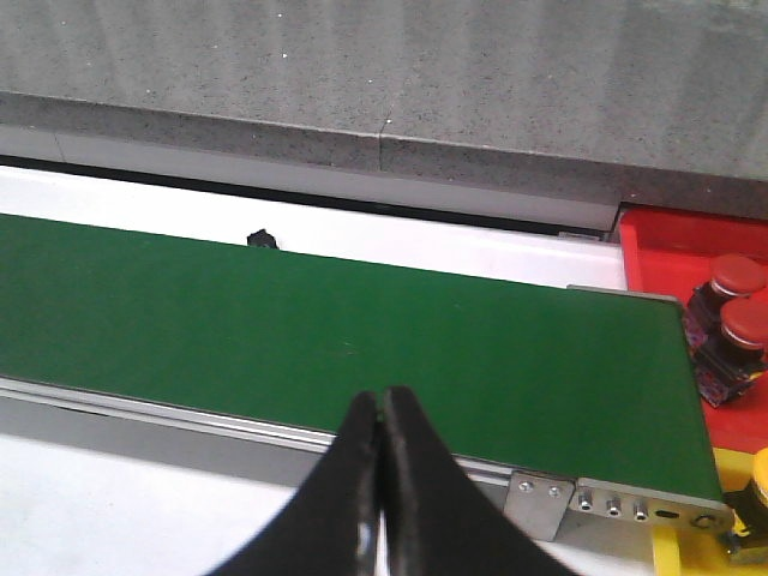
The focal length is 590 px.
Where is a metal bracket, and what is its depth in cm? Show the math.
Location: (537, 497)
Opposite edges: (507, 499), (564, 512)
Span in the image = √((564 − 507)² + (512 − 499)²) = 58 px
True span ≈ 3.1 cm
Depth = focal length × true span / span in the image = 590 × 3.1 / 58 = 31.5 cm
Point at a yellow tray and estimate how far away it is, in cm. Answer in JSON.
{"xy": [681, 552], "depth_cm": 34.5}
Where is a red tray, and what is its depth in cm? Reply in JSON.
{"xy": [670, 246], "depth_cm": 53.7}
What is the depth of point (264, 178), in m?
0.60
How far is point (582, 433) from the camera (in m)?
0.33
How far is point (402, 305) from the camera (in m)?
0.41
